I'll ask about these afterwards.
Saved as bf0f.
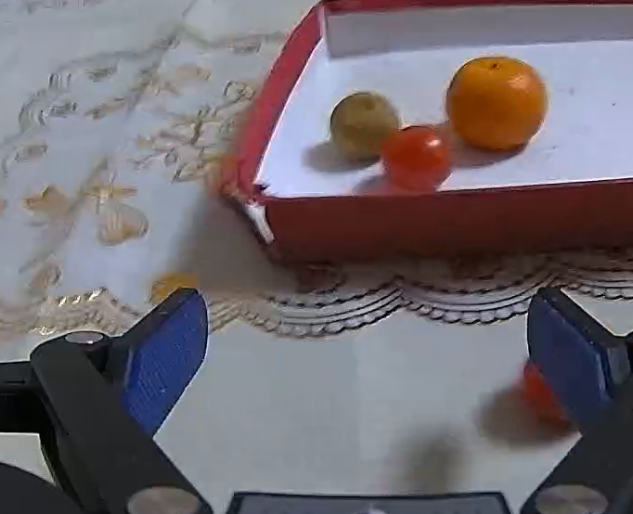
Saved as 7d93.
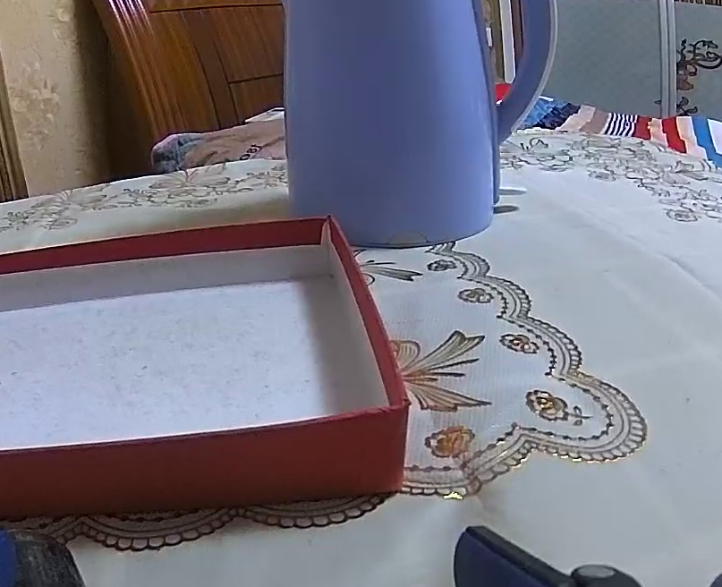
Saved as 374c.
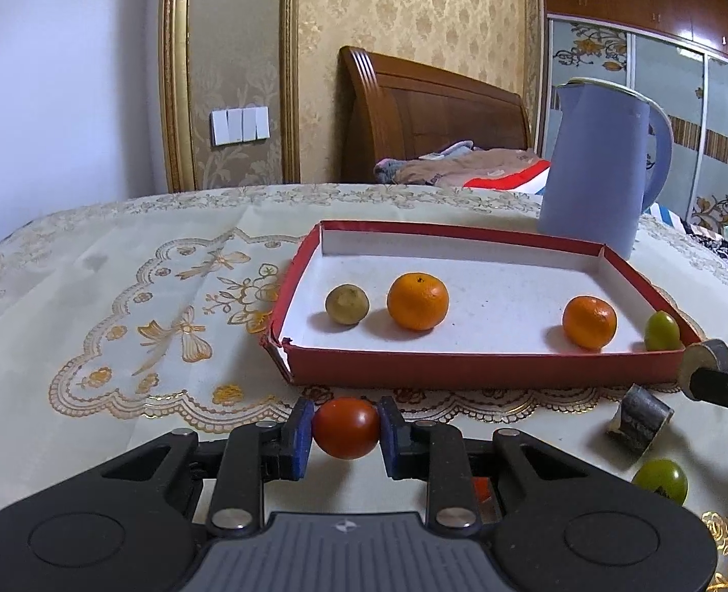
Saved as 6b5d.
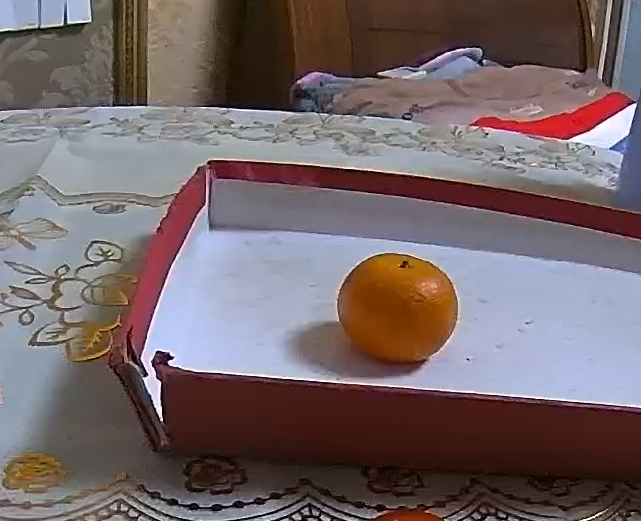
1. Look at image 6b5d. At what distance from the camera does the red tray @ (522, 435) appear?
Roughly 8.1 inches
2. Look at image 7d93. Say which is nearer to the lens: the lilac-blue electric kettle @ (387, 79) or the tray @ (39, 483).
The tray
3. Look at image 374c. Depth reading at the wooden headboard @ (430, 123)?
Roughly 56.0 inches
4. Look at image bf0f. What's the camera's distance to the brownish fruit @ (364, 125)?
Roughly 10.8 inches
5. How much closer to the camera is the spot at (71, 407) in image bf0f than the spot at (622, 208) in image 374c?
12.4 inches
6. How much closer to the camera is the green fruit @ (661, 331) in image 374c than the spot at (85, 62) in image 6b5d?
30.2 inches
